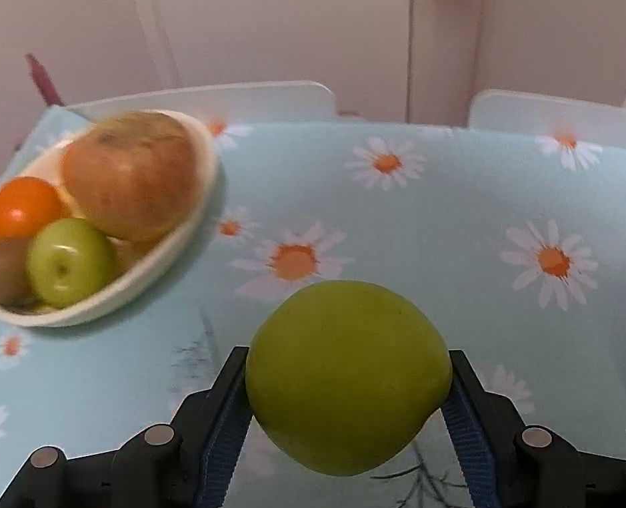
<question>Estimate the true distance between the spot at pixel 36,124 and the spot at pixel 279,193.</question>
<answer>81.6 centimetres</answer>
<question>How far is the spot at pixel 349,20 from where the picture was taken?</question>
<answer>101.4 centimetres</answer>
<question>Calculate the distance from the spot at pixel 163,480 to the spot at pixel 150,71.</question>
<answer>137.6 centimetres</answer>
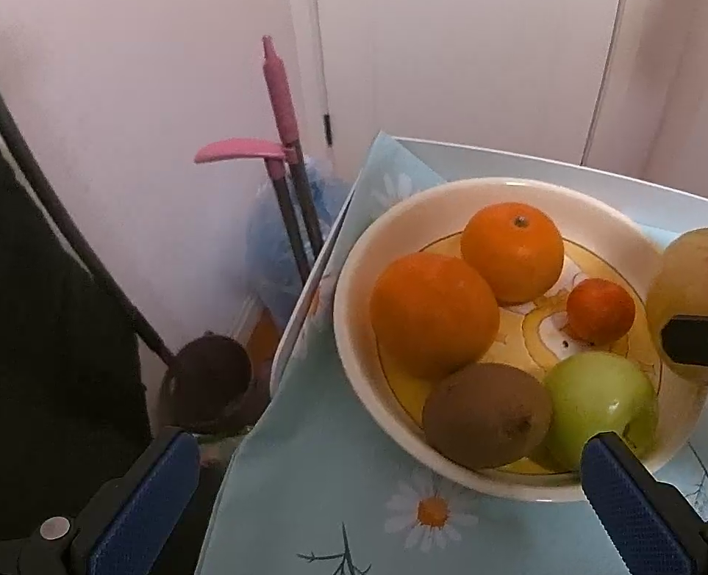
<question>Estimate the true distance between the spot at pixel 490,229 and the spot at pixel 407,344.</question>
<answer>7.9 centimetres</answer>
<question>How far is the spot at pixel 114,233 from where the picture was taken?</question>
<answer>65.1 centimetres</answer>
<question>Calculate the distance from the spot at pixel 276,493 to the spot at pixel 52,329.</question>
<answer>28.8 centimetres</answer>
